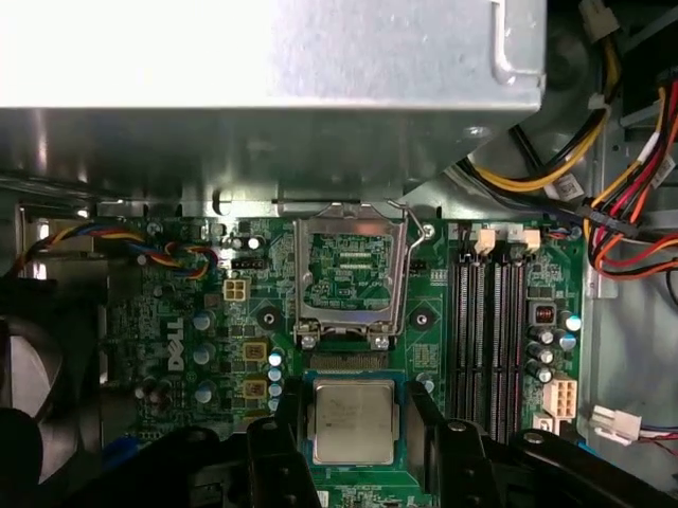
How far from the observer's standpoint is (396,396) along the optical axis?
0.501 ft

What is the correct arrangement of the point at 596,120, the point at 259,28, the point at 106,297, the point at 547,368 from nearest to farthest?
the point at 259,28
the point at 596,120
the point at 106,297
the point at 547,368

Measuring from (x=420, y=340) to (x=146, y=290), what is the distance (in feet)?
0.45

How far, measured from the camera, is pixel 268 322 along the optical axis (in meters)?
0.21

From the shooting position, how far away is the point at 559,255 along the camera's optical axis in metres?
0.21

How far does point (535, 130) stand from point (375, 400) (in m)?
0.16

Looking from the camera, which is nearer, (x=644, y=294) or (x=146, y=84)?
(x=146, y=84)

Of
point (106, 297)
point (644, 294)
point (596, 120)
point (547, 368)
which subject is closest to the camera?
point (596, 120)

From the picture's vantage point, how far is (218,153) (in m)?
0.10

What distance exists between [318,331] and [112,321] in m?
0.10

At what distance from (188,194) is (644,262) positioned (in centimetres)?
21.5

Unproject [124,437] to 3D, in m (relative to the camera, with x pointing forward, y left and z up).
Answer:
(0.206, 0.105, -0.087)

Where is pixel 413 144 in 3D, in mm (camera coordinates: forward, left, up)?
(87, -16, 24)

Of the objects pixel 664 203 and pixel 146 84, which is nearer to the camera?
pixel 146 84

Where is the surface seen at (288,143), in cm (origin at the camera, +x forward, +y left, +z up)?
(8.7, 1.0, 2.5)

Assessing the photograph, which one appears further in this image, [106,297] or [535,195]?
[535,195]

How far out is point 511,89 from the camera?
6.3 centimetres

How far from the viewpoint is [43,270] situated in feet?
0.55

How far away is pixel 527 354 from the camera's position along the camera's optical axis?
0.684ft

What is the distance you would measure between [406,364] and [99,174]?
15.6 centimetres

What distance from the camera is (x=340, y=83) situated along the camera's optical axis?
0.06m

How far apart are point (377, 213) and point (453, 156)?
7.5cm

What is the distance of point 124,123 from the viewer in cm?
7.2
